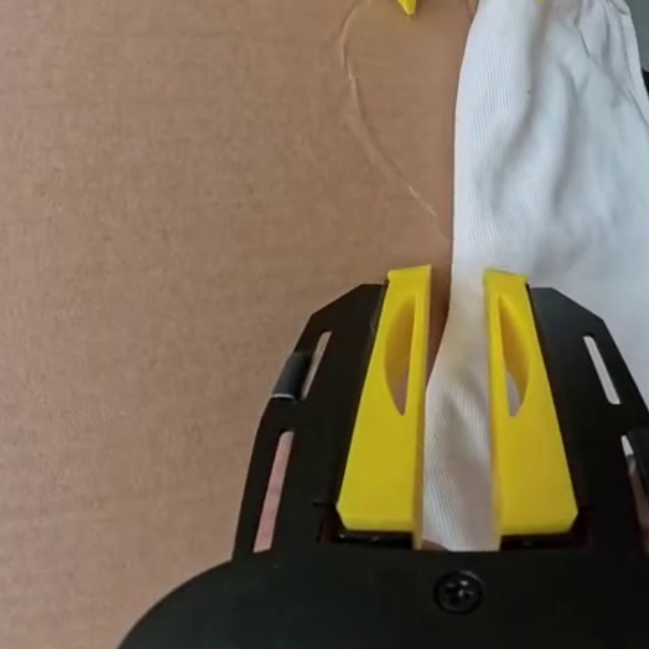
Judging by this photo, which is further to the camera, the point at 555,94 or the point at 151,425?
the point at 555,94

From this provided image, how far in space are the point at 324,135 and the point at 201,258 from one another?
0.313 feet

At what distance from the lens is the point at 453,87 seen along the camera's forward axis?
251 mm

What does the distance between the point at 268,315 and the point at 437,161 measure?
14.3cm

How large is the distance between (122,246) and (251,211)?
0.208ft

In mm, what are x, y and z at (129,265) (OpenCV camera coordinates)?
(-88, -24, 179)

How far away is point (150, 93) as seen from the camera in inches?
7.15

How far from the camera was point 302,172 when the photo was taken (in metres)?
0.21

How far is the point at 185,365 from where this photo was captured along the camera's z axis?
0.613 ft

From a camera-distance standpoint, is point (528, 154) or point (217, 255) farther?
point (528, 154)

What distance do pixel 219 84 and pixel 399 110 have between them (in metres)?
0.11

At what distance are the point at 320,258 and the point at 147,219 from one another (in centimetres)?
8.7

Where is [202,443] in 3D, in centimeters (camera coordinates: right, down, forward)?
(-5.7, 5.4, 18.8)

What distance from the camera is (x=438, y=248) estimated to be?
0.788 ft

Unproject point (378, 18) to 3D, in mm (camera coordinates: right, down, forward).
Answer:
(25, -206, 233)

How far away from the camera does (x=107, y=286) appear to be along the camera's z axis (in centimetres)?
17.5

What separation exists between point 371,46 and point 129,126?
0.16m

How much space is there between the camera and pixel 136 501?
0.572 feet

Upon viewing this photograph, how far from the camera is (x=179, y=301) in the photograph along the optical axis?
18.7cm

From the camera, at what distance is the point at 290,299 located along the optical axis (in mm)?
207
